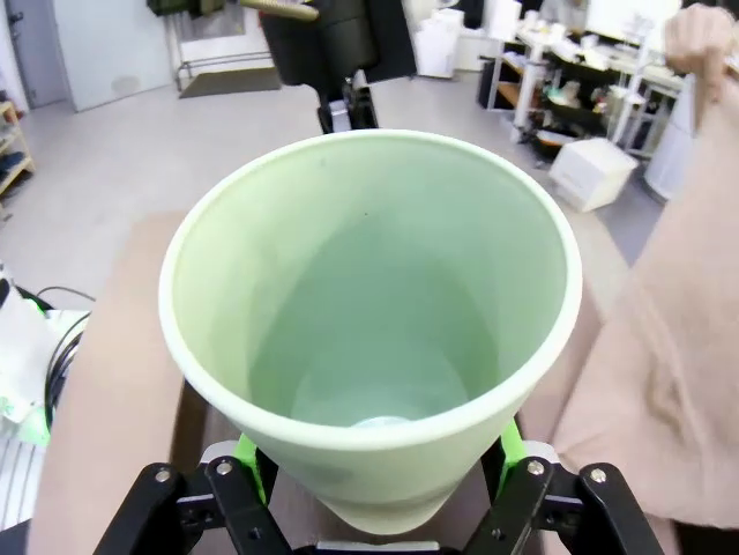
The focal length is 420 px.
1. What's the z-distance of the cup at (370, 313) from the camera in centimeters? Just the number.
15.1
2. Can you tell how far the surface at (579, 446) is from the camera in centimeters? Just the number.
32.9
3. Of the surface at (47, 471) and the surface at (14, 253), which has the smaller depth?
surface at (47, 471)
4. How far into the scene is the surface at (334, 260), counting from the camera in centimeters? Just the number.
13.5
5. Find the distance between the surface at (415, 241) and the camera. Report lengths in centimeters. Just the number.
13.1
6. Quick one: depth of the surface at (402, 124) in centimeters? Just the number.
261.1
